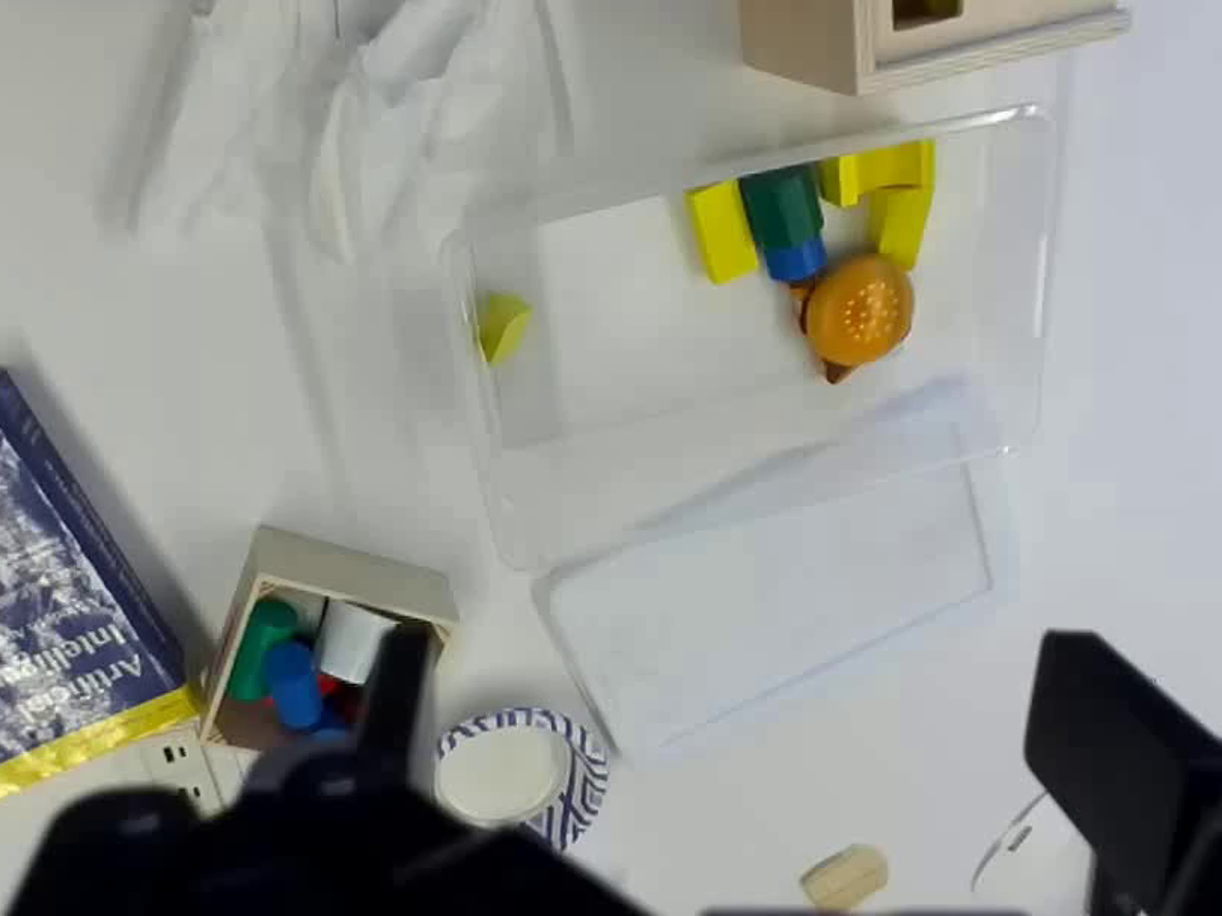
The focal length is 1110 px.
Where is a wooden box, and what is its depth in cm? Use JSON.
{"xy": [858, 47], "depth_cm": 50.8}
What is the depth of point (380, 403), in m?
0.685
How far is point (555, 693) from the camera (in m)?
0.828
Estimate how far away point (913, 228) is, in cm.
66.5
